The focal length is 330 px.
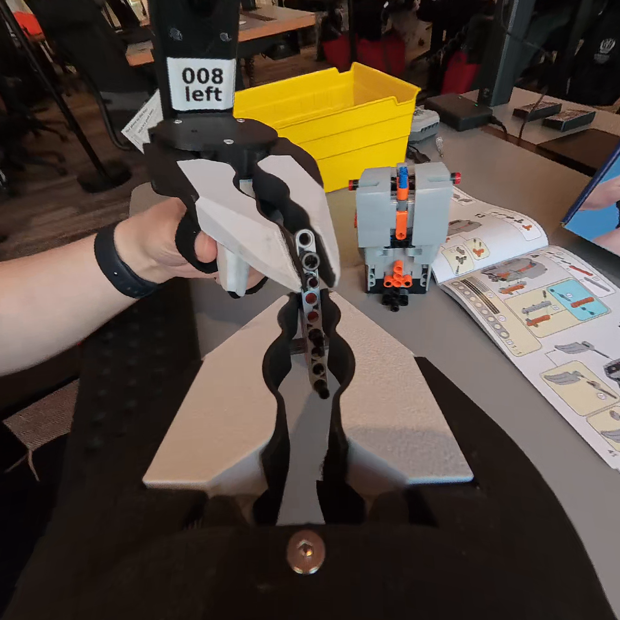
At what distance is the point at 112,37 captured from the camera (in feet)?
4.718

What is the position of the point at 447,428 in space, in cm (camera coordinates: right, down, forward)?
(3.1, 2.7, 7.3)

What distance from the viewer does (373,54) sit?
3224 mm

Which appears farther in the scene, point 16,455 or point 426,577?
point 16,455

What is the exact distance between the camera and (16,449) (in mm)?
475

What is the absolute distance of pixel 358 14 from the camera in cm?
317.2

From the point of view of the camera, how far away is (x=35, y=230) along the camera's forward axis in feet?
7.115

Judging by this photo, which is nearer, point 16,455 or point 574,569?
point 574,569

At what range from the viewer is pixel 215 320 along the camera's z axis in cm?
32.5

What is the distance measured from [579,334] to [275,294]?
0.864ft

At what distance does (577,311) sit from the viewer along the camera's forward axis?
0.267m

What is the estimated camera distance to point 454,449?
0.068m

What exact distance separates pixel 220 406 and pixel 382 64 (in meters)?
4.020

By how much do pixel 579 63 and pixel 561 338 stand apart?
268.1 cm

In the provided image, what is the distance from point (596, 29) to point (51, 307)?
9.494ft

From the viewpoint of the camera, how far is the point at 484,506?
0.058m

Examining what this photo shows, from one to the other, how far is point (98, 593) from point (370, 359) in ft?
0.240

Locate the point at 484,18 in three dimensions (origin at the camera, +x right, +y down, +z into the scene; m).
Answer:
(1.062, -1.758, 2.076)

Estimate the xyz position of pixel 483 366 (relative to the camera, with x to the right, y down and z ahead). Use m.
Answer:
(0.134, 0.045, 0.250)

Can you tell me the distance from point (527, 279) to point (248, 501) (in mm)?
312
